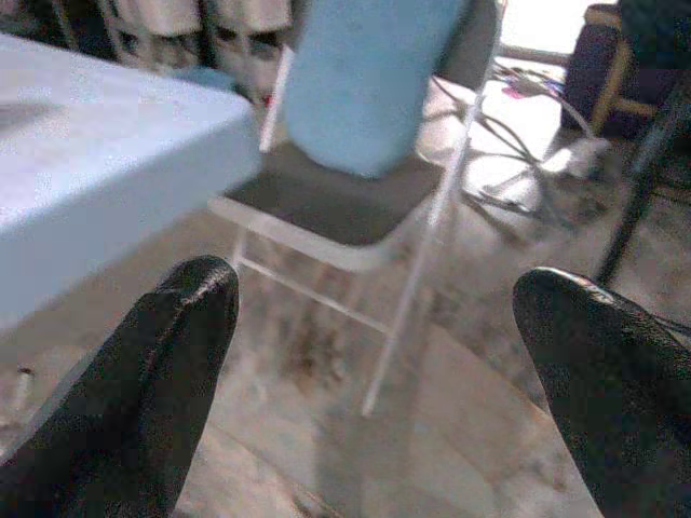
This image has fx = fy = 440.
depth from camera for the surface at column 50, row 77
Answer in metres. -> 0.311 metres.
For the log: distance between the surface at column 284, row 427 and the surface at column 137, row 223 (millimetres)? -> 737 millimetres.
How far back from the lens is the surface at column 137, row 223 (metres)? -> 0.246 metres.
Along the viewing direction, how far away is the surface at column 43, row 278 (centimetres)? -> 21.2 centimetres.
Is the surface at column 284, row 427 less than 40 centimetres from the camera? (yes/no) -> No.
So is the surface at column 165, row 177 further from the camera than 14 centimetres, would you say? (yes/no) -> Yes.
